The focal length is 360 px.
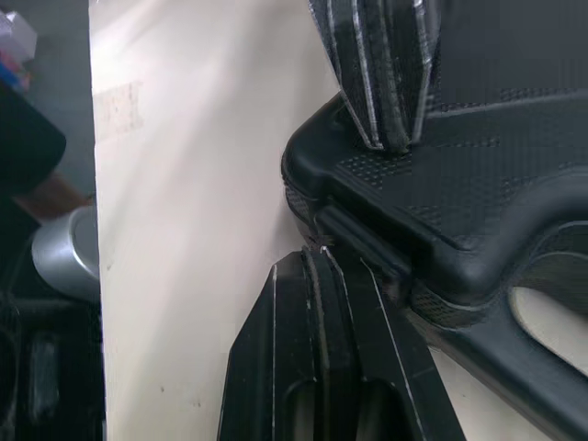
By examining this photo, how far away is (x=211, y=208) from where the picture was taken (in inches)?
6.01

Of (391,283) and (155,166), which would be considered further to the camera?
(155,166)

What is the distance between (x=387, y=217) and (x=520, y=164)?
3.2 cm

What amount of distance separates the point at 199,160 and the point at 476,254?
5.29 inches

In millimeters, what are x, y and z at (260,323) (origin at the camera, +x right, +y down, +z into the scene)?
(-6, 18, 63)

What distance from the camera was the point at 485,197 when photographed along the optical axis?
0.074 m

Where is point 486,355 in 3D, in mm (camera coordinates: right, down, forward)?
(41, 29, 76)

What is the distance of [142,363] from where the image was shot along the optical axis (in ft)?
0.420

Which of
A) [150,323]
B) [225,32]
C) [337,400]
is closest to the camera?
[337,400]

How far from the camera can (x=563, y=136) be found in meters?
0.081

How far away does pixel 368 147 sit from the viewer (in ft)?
0.284

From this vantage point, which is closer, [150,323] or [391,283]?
[391,283]

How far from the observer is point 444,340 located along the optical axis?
8.1cm

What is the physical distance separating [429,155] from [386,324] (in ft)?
0.134

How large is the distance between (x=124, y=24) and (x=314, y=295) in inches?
10.89

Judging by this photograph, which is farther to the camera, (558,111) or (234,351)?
(558,111)

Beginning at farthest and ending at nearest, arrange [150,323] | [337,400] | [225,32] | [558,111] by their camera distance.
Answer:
[225,32]
[150,323]
[558,111]
[337,400]

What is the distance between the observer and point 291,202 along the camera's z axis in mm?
106

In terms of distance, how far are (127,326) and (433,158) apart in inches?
4.84

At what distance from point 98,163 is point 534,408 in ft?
0.668

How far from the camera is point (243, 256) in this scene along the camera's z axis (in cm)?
13.7

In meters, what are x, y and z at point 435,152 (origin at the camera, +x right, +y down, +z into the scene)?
(0.032, -0.016, 0.082)

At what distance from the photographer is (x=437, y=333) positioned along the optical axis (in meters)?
0.081
